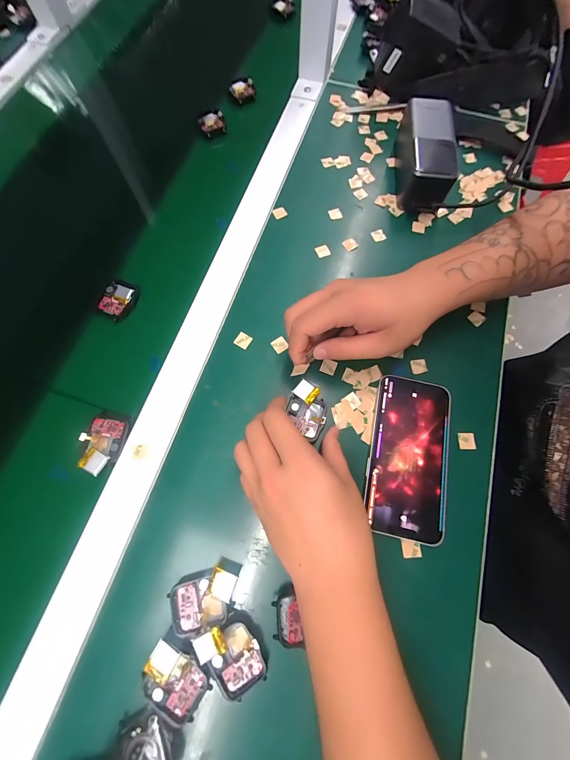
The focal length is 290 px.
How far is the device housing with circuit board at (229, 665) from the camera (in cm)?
22.1
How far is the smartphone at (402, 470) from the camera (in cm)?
27.7
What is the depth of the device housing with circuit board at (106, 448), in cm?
27.6
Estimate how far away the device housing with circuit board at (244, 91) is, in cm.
44.0
